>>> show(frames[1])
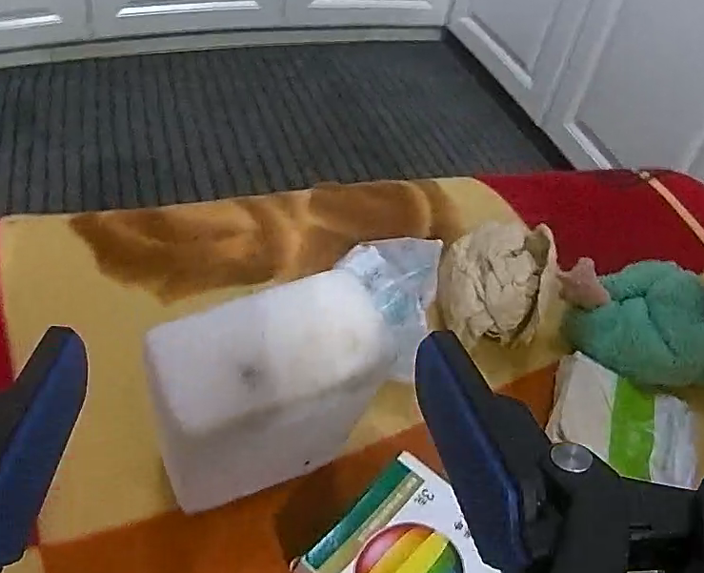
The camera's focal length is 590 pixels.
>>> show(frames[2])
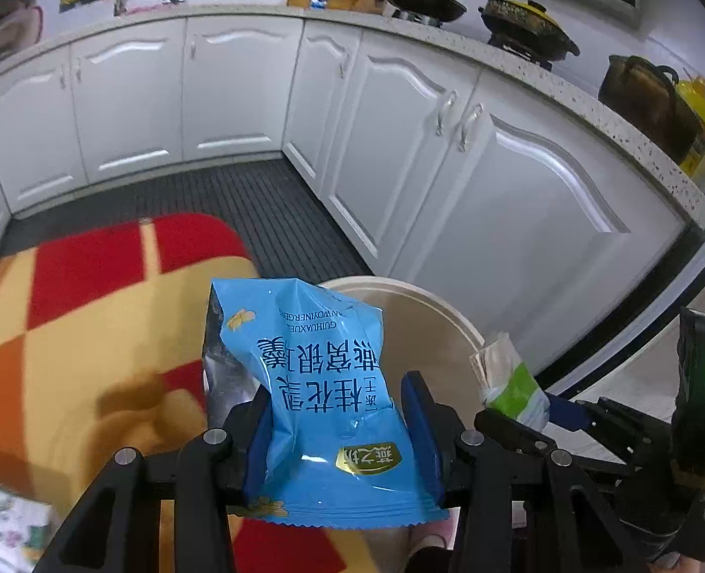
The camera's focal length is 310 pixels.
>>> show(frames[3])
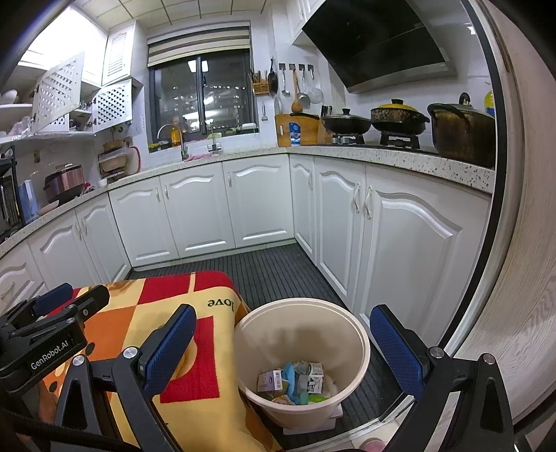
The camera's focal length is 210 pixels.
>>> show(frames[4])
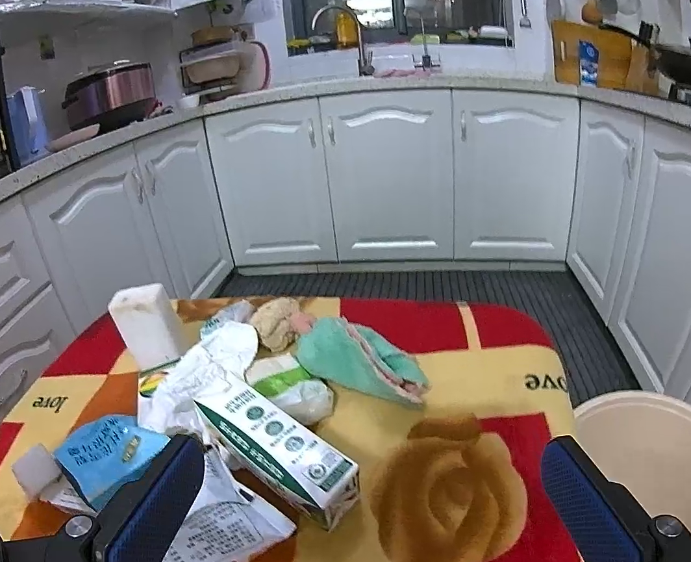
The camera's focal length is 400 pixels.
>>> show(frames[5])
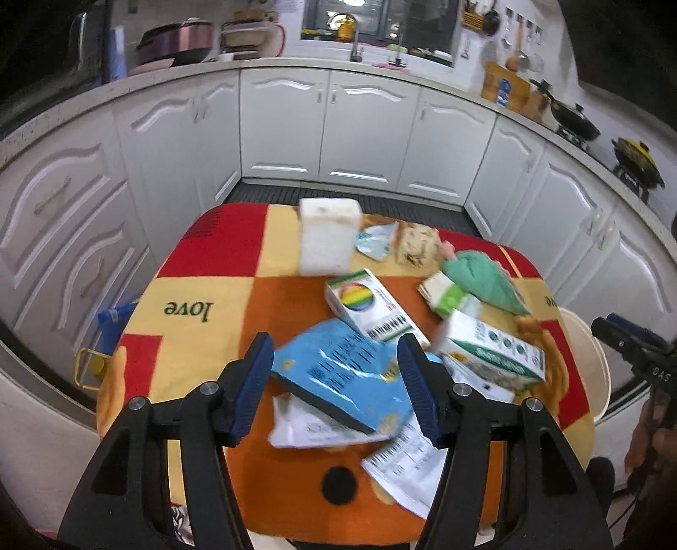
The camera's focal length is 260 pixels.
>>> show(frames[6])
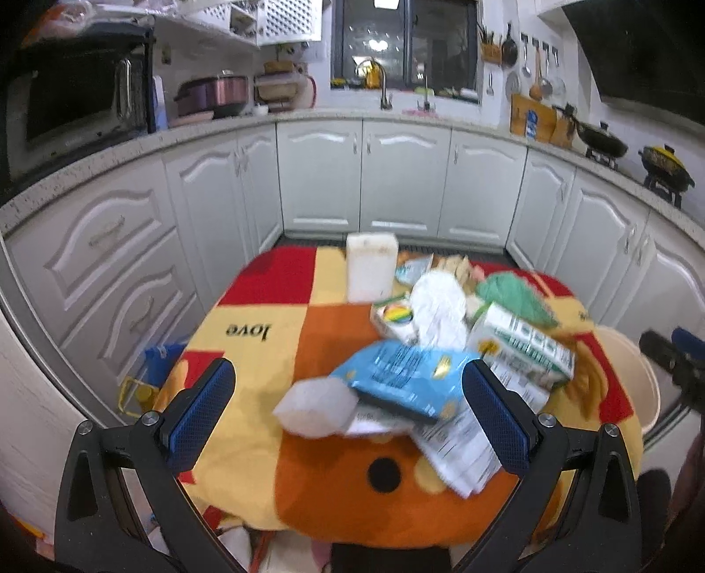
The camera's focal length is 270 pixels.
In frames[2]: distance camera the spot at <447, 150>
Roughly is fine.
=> The camera is separated from the spot at <447, 150> by 59 centimetres.
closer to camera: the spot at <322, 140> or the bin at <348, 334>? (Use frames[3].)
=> Checking the spot at <322, 140> against the bin at <348, 334>, the one with less depth is the bin at <348, 334>.
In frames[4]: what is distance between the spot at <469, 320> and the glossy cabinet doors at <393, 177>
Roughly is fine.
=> Measured in 3D, the distance from the spot at <469, 320> to the glossy cabinet doors at <393, 177> is 110 centimetres.
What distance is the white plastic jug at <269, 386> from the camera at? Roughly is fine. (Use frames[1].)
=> Looking through the camera, the white plastic jug at <269, 386> is about 13 centimetres away.
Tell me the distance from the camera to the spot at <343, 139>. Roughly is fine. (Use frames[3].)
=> The camera is separated from the spot at <343, 139> by 113 centimetres.
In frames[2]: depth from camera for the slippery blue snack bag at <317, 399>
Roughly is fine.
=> The camera sees the slippery blue snack bag at <317, 399> at a depth of 10 centimetres.
